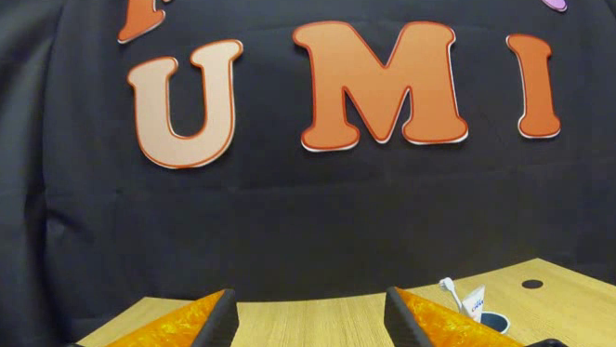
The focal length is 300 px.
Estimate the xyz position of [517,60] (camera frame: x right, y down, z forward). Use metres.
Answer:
(0.447, -0.280, 0.478)

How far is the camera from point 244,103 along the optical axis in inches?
20.81

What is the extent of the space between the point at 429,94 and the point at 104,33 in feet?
2.593

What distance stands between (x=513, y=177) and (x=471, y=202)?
0.115 meters

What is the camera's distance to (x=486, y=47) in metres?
0.480

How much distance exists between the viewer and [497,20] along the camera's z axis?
472 mm

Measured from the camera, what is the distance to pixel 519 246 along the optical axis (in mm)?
513

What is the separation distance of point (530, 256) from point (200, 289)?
747mm

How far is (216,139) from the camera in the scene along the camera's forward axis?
1.758 ft

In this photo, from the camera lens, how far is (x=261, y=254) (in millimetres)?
547

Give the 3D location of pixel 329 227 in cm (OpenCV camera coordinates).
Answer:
(3.9, 11.3, 53.7)

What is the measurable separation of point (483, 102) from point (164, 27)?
69.4 centimetres

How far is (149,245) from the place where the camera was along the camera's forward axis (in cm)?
57.1

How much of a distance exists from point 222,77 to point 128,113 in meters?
0.236

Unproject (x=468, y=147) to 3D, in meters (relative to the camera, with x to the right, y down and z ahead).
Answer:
(0.305, -0.058, 0.505)

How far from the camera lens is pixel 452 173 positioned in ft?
1.680

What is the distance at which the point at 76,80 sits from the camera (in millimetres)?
562

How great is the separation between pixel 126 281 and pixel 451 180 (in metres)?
0.766
